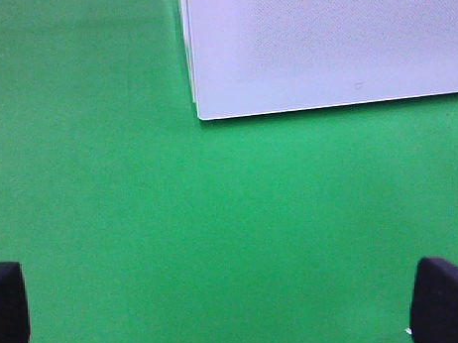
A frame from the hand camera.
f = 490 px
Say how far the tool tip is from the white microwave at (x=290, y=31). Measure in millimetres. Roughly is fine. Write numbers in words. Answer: four hundred twelve millimetres
